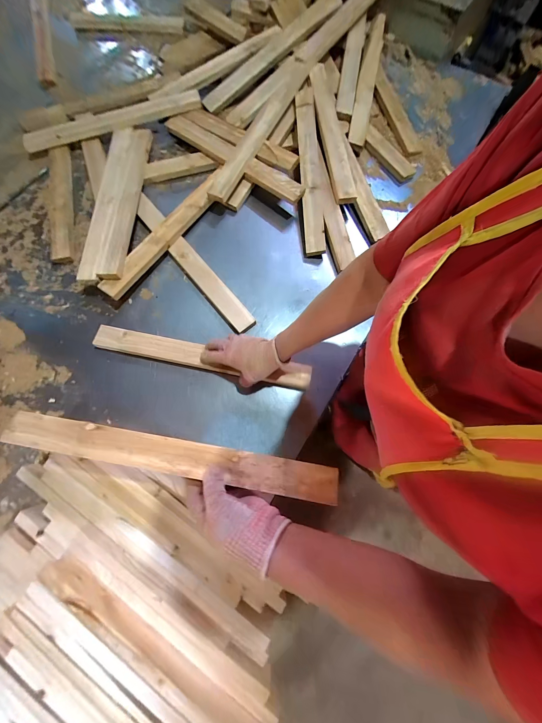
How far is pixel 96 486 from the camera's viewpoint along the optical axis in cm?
47.4

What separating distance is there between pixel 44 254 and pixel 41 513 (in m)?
0.629

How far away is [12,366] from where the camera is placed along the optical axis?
594 mm

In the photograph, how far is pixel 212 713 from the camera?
367 millimetres

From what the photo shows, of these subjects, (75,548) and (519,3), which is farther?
(519,3)

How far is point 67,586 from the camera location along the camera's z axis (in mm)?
397

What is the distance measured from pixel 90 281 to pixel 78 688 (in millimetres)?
706

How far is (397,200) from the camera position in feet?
2.415

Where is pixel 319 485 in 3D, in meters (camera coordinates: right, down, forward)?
(0.069, 0.178, 0.367)

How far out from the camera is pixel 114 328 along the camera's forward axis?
0.596 m

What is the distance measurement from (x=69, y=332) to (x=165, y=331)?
0.220 metres

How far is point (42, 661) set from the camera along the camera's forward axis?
1.208 feet

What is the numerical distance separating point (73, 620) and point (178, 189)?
3.188 feet

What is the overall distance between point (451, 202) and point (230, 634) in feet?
2.164

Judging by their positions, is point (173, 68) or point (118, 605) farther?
point (173, 68)

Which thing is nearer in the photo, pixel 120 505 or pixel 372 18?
pixel 120 505

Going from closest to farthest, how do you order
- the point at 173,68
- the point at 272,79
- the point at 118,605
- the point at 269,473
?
the point at 269,473 < the point at 118,605 < the point at 272,79 < the point at 173,68

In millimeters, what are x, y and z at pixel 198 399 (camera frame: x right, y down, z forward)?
(-167, 88, 594)

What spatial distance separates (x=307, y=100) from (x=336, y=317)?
31.89 inches

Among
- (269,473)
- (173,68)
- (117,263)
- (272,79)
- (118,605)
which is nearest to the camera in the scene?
(269,473)

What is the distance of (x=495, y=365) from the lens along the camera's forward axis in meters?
0.177

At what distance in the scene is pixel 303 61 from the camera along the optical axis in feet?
2.589

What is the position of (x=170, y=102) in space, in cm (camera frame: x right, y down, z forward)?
(-31.7, -81.7, 81.1)
